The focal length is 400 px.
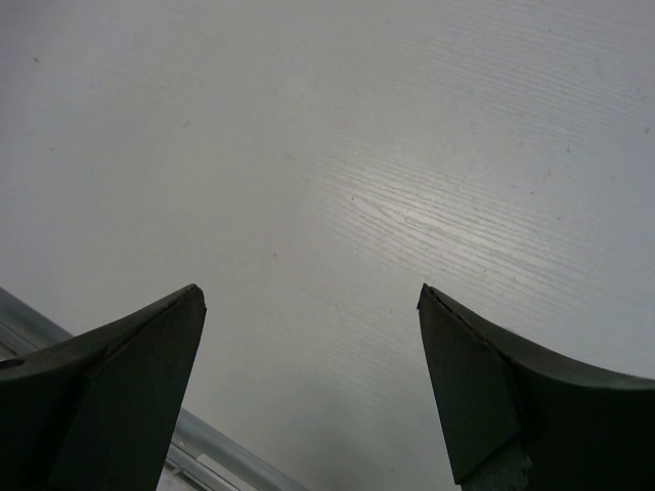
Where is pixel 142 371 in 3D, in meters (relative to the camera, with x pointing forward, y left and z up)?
(0.100, 0.047, -0.030)

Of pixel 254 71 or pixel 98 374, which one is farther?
pixel 254 71

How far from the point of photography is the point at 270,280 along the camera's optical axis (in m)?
0.30

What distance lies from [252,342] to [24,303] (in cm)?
22.4

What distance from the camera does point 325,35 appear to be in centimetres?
32.7

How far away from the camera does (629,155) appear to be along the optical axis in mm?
259

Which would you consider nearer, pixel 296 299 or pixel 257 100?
pixel 296 299

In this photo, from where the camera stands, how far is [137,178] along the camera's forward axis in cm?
34.6

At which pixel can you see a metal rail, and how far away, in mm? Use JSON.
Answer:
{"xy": [220, 460], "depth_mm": 289}

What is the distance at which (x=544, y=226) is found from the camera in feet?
0.86

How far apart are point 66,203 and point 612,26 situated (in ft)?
1.50

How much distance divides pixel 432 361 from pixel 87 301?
314mm

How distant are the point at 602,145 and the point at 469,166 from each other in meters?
0.09

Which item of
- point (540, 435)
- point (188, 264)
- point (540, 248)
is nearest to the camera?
point (540, 435)

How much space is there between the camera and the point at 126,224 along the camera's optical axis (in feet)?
1.12

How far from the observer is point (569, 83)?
275 mm

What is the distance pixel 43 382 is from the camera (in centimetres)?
6.5

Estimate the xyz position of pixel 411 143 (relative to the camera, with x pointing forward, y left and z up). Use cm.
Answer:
(29.4, -6.2, 7.9)
